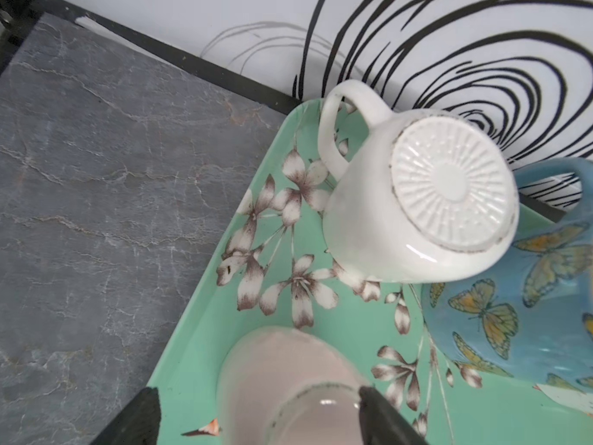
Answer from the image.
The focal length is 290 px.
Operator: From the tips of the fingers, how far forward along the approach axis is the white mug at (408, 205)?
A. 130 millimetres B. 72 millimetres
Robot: B. 72 millimetres
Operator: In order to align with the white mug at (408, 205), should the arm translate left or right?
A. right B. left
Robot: A. right
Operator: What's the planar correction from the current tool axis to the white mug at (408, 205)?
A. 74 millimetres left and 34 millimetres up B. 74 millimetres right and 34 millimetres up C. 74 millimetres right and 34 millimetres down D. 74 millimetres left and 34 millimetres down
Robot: B. 74 millimetres right and 34 millimetres up
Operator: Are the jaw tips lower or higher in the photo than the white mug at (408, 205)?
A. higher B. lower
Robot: B. lower
